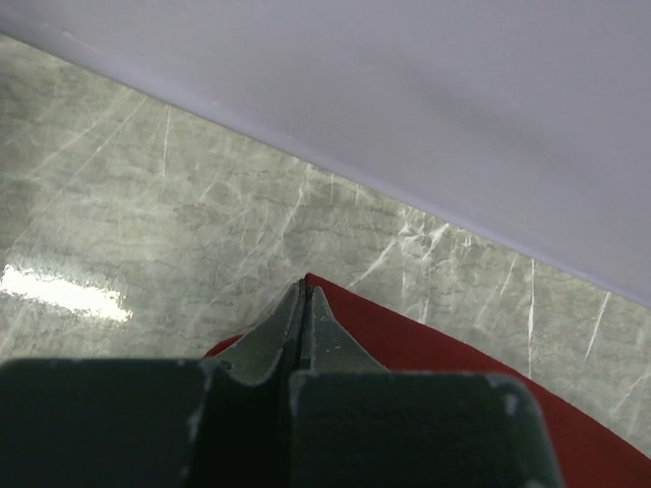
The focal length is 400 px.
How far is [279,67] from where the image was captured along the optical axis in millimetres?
194

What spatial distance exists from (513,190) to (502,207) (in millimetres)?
20

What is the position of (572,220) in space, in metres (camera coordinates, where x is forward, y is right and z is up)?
(0.262, 0.165, 0.018)

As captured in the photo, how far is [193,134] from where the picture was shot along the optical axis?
220 millimetres

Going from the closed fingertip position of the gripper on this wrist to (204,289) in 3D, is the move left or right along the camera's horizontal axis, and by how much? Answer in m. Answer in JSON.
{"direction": "left", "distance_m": 0.058}

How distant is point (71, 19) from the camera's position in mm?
190

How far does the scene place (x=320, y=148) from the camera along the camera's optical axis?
0.243 metres

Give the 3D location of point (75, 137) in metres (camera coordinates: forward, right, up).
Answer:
(0.197, -0.124, 0.055)

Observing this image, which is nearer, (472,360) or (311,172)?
(311,172)

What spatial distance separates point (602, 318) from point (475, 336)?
0.139 meters

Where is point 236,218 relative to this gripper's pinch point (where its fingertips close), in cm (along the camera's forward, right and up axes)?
(7.4, -4.3, 3.4)

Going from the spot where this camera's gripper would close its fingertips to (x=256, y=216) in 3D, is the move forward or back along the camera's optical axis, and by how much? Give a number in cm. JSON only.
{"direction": "forward", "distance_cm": 7.9}

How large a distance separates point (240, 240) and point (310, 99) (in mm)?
85

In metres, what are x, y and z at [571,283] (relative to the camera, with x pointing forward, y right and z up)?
(0.320, 0.200, -0.030)

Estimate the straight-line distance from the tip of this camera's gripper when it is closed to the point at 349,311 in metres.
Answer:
0.095

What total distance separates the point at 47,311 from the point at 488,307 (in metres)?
0.268

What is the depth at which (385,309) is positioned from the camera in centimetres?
25.1

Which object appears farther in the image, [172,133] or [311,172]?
[311,172]

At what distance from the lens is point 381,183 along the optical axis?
261mm

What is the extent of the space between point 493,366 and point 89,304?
0.836 feet

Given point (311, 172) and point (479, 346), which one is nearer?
point (311, 172)

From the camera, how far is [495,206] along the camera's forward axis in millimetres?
264

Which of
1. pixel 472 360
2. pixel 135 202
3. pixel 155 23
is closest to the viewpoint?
pixel 155 23

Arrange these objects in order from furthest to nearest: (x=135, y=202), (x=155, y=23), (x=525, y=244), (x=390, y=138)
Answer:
(x=525, y=244) > (x=390, y=138) > (x=135, y=202) > (x=155, y=23)

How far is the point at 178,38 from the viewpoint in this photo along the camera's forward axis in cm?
18.7

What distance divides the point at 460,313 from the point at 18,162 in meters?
0.269

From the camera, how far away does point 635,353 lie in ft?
1.119
